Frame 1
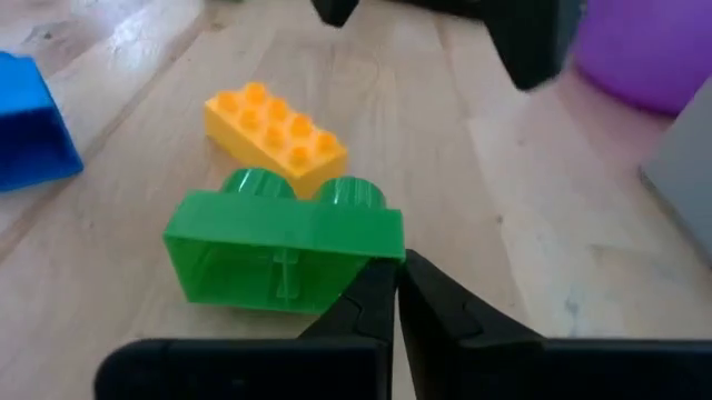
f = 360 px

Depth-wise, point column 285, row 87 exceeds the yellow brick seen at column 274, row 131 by 6.9 centimetres.
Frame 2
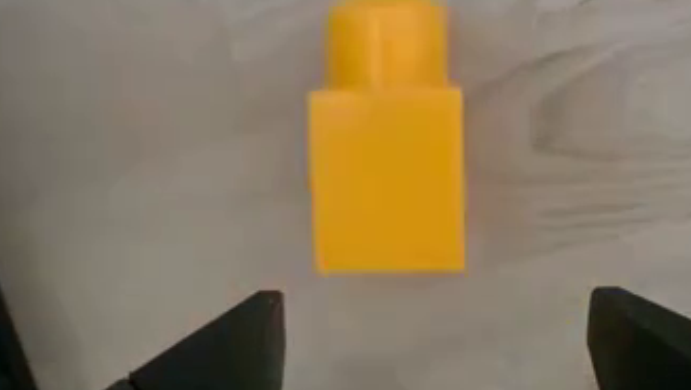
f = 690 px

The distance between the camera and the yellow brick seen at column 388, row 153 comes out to 14.3 centimetres.
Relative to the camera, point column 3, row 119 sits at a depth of 18.5 centimetres.
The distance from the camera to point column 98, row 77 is 18.0 centimetres.
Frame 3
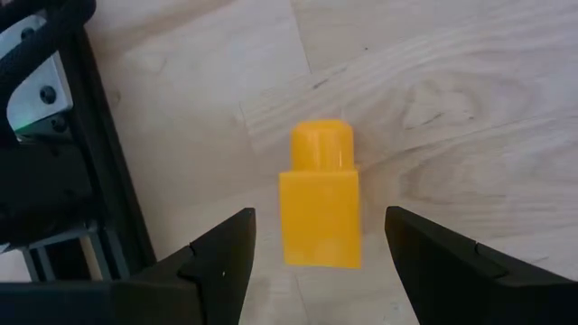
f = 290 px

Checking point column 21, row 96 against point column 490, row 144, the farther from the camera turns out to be point column 21, row 96.
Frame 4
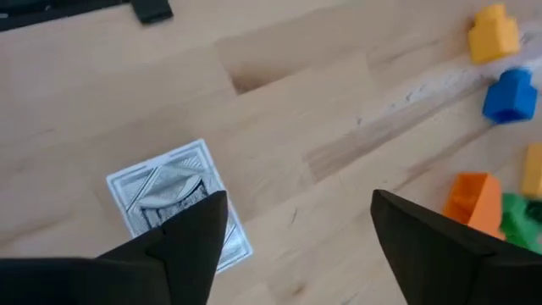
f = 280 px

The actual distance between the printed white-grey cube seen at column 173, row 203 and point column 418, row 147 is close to 23.9 centimetres.
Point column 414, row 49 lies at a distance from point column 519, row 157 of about 19.3 centimetres.
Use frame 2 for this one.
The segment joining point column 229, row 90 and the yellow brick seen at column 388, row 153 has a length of 5.3 centimetres.
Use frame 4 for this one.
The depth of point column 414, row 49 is 28.7 centimetres.
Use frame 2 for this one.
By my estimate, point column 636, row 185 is 16.6 centimetres from the camera.
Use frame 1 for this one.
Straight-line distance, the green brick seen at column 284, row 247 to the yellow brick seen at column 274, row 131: 7.5 centimetres.
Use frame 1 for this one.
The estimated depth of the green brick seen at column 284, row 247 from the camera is 9.5 centimetres.
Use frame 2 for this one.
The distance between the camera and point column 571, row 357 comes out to 17.8 centimetres.
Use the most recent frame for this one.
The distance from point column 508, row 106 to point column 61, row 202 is 41.4 centimetres.
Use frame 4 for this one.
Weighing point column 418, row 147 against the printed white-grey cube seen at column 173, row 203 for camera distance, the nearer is the printed white-grey cube seen at column 173, row 203.
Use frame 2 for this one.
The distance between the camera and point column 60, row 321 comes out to 19.5 centimetres.
